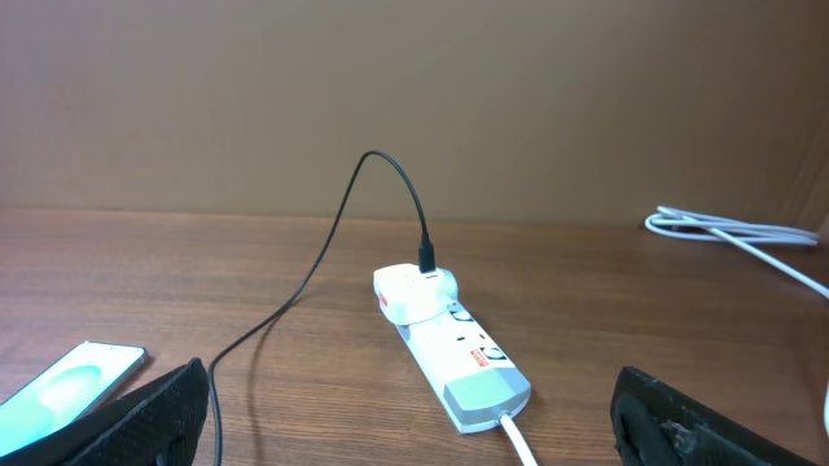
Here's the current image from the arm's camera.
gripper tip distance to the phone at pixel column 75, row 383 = 36 centimetres
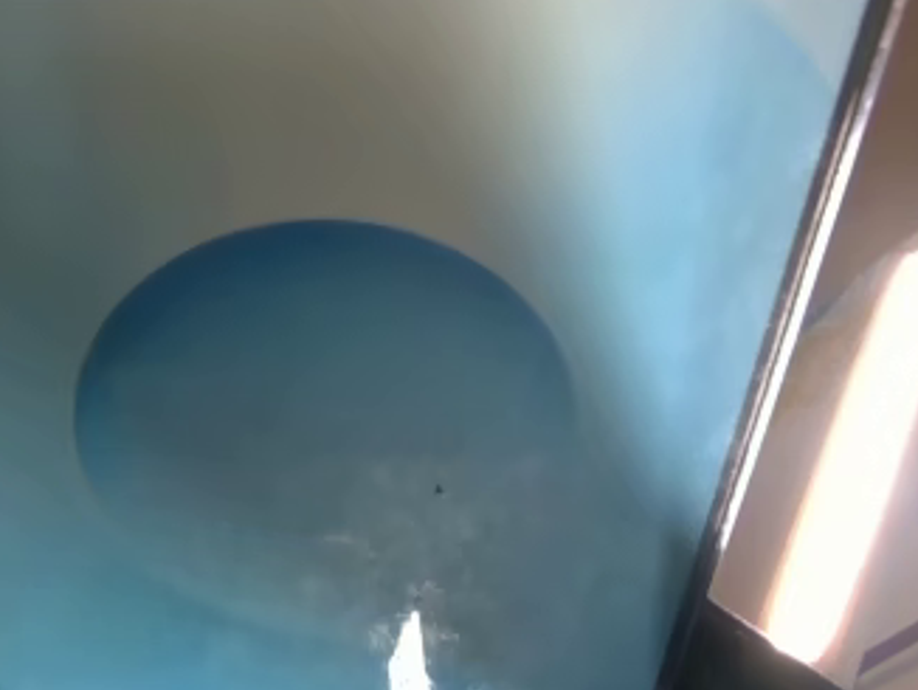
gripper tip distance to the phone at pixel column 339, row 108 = 6 centimetres
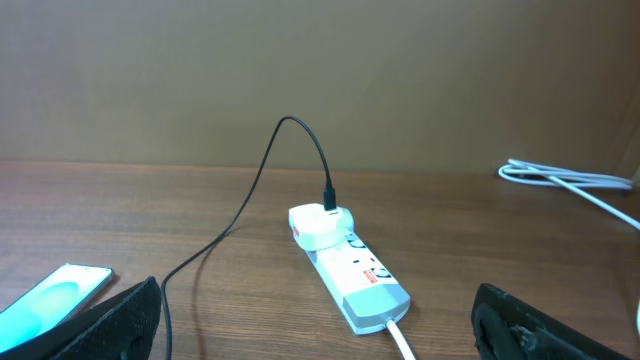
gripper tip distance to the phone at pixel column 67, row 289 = 37 centimetres
